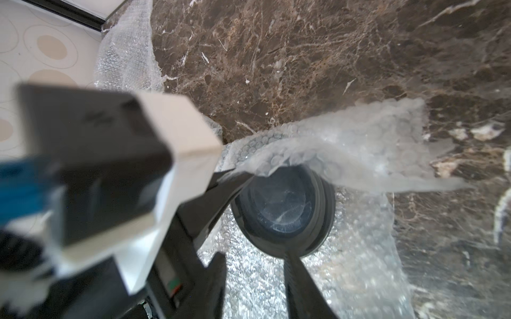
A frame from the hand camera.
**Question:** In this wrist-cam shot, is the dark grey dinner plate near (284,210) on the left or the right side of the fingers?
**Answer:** Right.

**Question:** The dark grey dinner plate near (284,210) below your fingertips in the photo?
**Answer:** No.

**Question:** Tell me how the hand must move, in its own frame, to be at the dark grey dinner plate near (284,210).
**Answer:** Right 3.9 cm / down 7.5 cm / forward 12.1 cm.

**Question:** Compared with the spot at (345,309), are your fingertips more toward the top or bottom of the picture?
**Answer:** Top.

